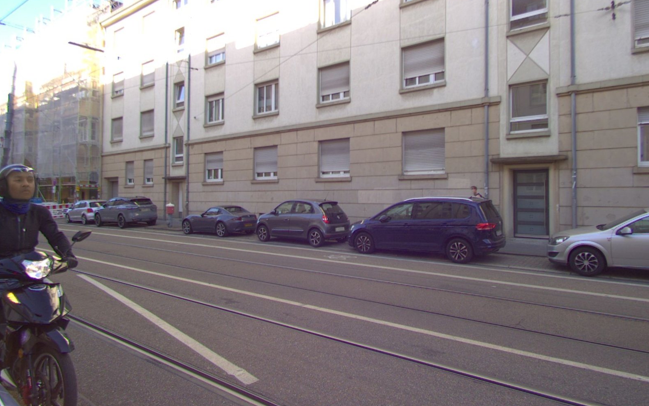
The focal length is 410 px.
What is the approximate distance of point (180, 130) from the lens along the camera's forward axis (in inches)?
971

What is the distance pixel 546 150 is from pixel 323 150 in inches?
347

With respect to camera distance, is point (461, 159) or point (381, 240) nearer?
point (381, 240)

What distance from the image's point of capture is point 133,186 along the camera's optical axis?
2790 centimetres

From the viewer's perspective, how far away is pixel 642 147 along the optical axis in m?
11.6

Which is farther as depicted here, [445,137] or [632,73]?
[445,137]

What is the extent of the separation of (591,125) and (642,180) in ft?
6.46

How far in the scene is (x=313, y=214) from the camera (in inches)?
536

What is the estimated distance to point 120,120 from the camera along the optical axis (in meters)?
29.5

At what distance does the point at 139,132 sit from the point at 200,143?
714 centimetres

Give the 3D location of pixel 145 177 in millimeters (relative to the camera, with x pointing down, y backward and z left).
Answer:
(-1643, -27274, 12108)

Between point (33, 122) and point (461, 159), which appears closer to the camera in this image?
point (461, 159)

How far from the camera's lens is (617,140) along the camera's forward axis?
459 inches

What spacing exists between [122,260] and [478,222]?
870cm

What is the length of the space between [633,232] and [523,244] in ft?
14.9

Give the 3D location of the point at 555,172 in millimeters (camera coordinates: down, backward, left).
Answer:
(-908, -12623, -7074)

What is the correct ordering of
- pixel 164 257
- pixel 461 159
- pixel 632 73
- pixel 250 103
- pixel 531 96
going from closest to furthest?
1. pixel 164 257
2. pixel 632 73
3. pixel 461 159
4. pixel 531 96
5. pixel 250 103

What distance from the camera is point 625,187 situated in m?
11.6

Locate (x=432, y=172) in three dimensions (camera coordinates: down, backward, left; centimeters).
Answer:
(-110, -1517, -400)

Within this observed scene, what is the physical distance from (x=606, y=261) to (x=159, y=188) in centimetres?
2394

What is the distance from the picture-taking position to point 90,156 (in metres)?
30.6

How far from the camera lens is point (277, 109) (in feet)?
65.0

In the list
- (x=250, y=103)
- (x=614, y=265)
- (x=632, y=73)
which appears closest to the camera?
(x=614, y=265)
